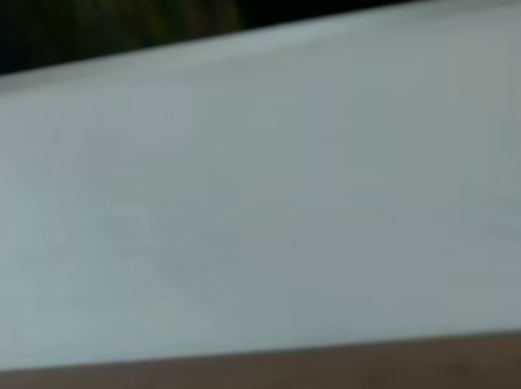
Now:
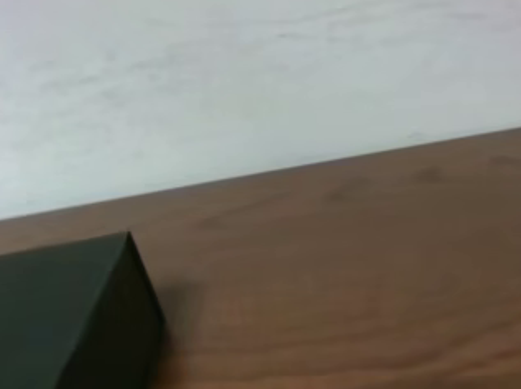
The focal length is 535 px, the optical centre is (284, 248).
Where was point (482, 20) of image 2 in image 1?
[507, 232]
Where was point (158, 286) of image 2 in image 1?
out of view
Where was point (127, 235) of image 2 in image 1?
out of view
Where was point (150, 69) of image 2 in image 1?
[208, 249]
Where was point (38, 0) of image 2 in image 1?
[121, 185]
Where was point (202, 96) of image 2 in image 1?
[251, 275]
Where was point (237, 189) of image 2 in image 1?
[274, 363]
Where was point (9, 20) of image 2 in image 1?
[93, 198]
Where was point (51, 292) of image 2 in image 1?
out of view
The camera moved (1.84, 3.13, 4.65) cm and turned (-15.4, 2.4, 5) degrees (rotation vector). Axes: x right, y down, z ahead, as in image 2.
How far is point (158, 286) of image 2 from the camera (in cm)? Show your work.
In image 1: out of view, so can't triangulate
Depth by eye ~ 46.2 cm
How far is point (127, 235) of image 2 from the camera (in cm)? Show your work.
In image 1: out of view, so can't triangulate
Depth by eye ~ 36.3 cm
